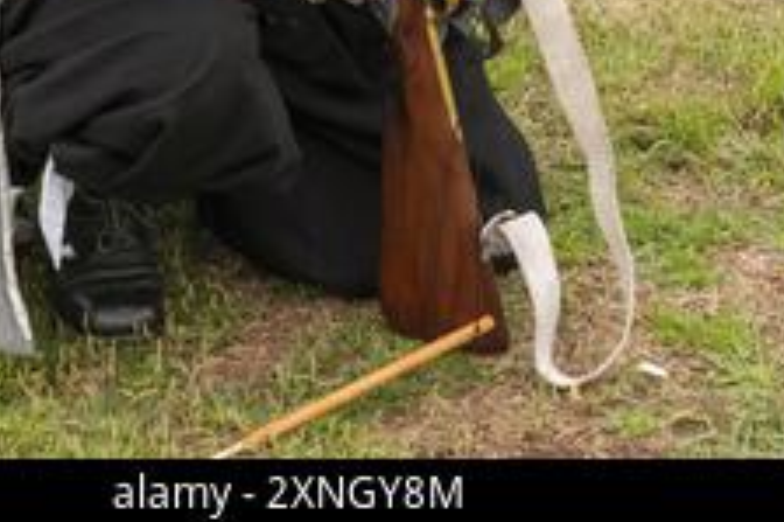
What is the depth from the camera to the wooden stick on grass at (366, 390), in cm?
588.8
